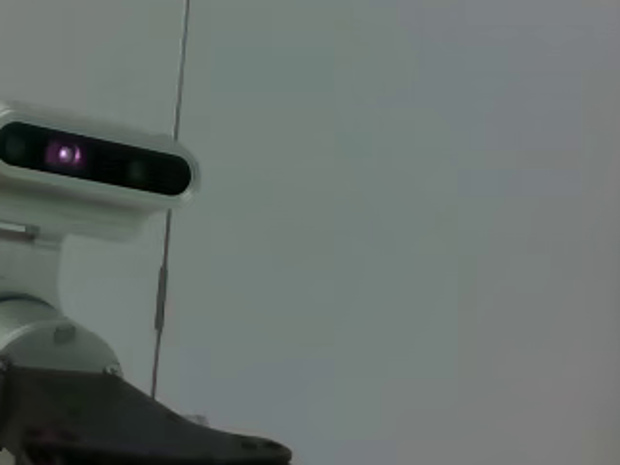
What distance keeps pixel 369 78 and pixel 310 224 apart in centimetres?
10.2

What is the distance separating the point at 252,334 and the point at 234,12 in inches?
8.20

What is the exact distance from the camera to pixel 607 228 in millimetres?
799

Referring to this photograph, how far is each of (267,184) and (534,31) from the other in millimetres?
201

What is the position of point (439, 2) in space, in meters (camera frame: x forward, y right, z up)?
(0.764, 0.083, 0.148)

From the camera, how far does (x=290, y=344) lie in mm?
768

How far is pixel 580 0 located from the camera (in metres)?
0.782

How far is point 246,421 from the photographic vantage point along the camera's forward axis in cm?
76.7

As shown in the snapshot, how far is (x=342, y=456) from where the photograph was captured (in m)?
0.782

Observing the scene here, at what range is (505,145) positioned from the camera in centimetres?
78.2

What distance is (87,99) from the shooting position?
726 millimetres

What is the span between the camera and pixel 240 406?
76.6 cm

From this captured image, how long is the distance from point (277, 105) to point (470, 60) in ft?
0.427

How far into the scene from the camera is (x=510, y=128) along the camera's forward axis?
0.781 m

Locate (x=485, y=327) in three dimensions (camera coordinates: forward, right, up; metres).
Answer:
(0.791, 0.117, -0.063)

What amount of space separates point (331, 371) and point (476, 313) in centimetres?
10.4

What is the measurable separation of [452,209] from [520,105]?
81 millimetres

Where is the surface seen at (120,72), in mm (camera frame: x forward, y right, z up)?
(728, -119, 101)
